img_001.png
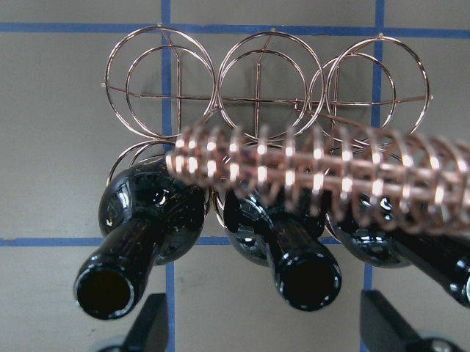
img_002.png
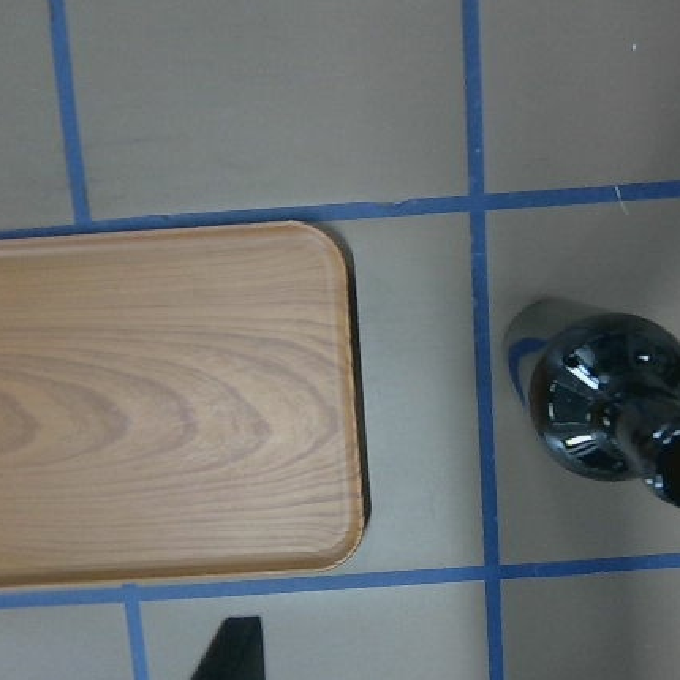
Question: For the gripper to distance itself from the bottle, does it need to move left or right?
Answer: Left.

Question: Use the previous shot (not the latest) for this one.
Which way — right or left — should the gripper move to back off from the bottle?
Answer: Right.

